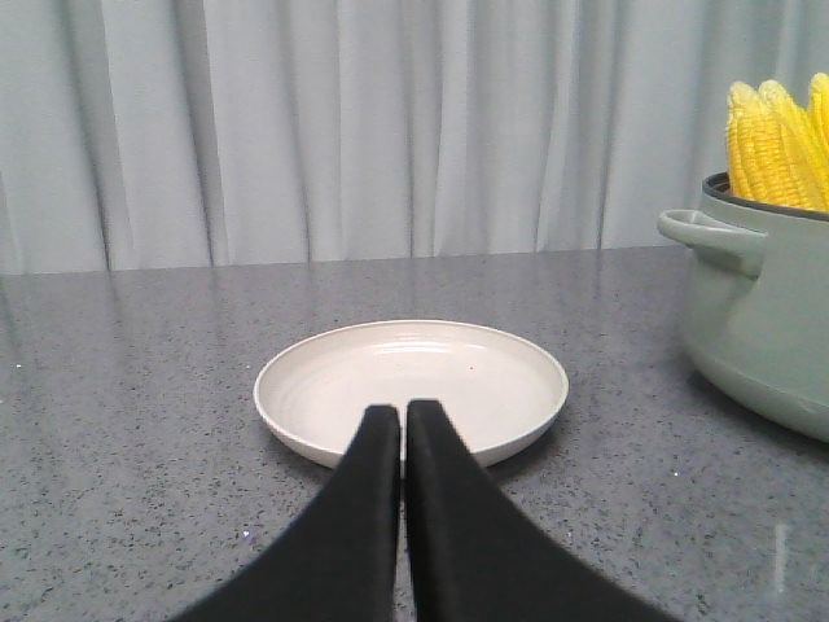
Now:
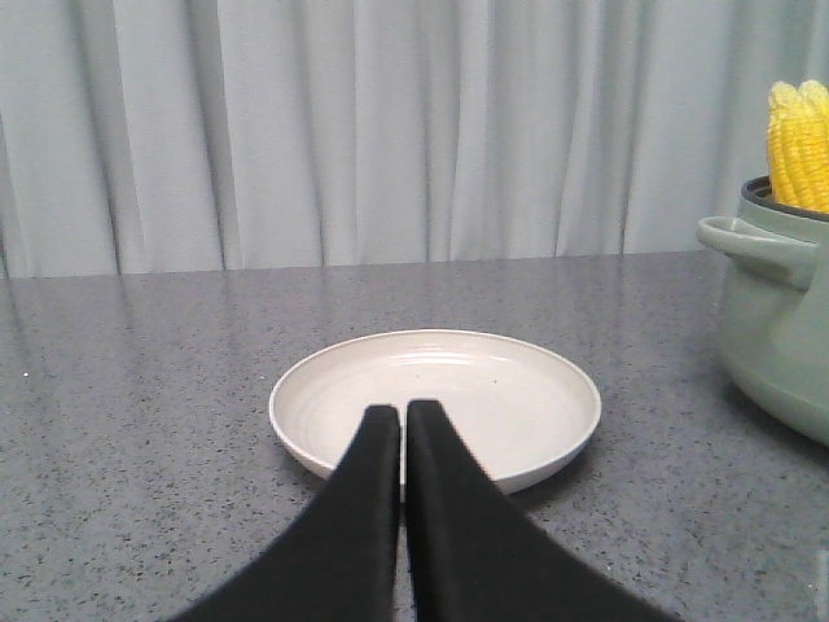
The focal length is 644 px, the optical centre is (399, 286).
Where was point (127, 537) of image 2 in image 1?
[119, 512]
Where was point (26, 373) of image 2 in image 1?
[19, 365]
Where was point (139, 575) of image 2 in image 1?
[130, 547]
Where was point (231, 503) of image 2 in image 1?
[217, 481]
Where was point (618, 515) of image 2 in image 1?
[581, 487]
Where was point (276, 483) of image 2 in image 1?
[261, 463]
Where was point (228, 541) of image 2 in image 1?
[215, 515]
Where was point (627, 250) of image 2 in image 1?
[604, 245]
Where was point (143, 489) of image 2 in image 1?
[133, 469]
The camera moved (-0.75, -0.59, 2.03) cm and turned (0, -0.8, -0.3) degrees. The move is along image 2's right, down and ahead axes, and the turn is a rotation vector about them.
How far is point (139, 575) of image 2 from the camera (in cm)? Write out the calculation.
In image 1: (130, 547)
Lens distortion: small
Corrected for the turn = (130, 547) rotated by (0, 0.8, 0.3) degrees = (139, 544)
Shift in y = 544 - 575 = -31 px
Pixels from centre = 544 - 286 = 258 px
Depth = (focal length × move down - pixels from centre × move ahead) / shift = (644 × (-0.59) - 258 × 2.03) / (-31) = (-379.96 - 523.74) / (-31) = -903.7 / (-31) = 29.2 cm
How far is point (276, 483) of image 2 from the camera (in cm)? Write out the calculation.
In image 1: (261, 463)
Lens distortion: small
Corrected for the turn = (261, 463) rotated by (0, 0.8, 0.3) degrees = (269, 462)
Shift in y = 462 - 483 = -21 px
Pixels from centre = 462 - 286 = 176 px
Depth = (focal length × move down - pixels from centre × move ahead) / shift = (644 × (-0.59) - 176 × 2.03) / (-21) = (-379.96 - 357.28) / (-21) = -737.24 / (-21) = 35.1 cm
